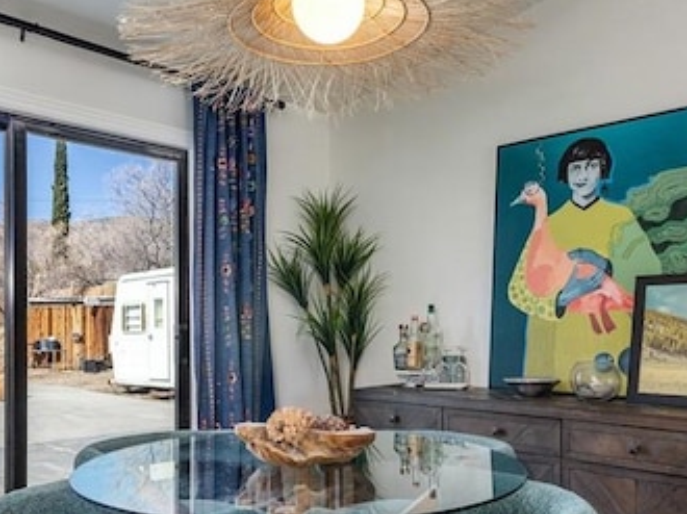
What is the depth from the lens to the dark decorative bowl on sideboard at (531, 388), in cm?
284.6
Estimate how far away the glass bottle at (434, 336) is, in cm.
341.6
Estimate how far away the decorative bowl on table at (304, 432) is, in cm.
179.5
